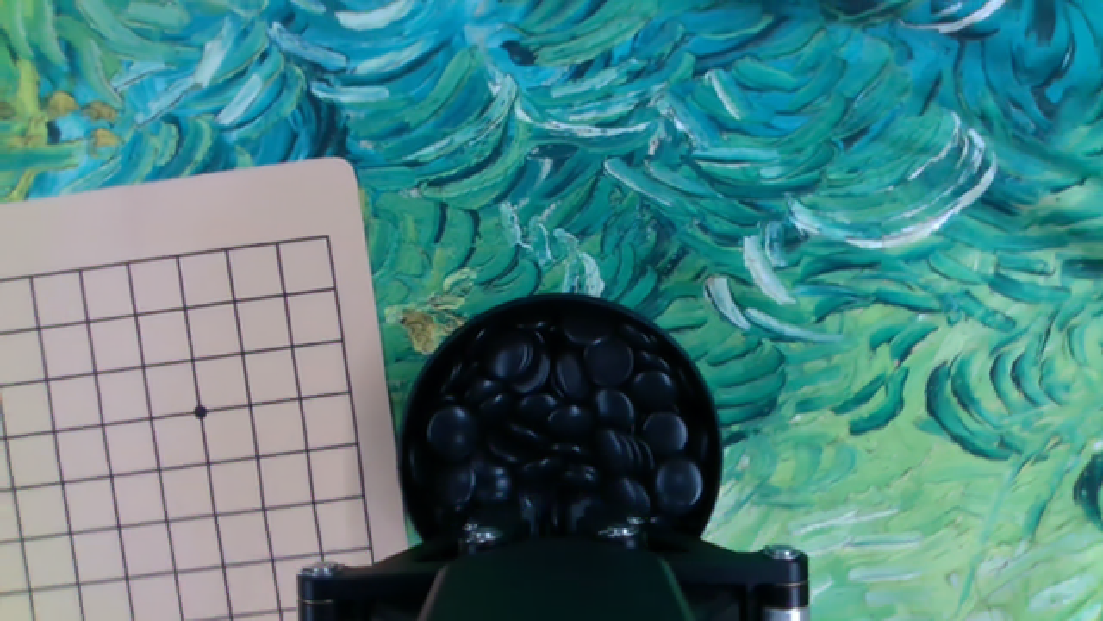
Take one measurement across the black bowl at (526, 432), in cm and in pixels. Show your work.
True size ≈ 12.6 cm
Edges: (405, 418), (715, 414)
Size in the image = sqrt((715 - 405)^2 + (418 - 414)^2) = 310 px
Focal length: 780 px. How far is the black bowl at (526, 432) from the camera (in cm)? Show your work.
Depth = focal length * true size / size in the image = 780 * 12.6 / 310 = 31.7 cm
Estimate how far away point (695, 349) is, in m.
0.354
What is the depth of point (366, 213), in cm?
35.4
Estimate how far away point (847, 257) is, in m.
0.352
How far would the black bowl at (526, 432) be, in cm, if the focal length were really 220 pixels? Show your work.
Depth = focal length * true size / size in the image = 220 * 12.6 / 310 = 8.9 cm
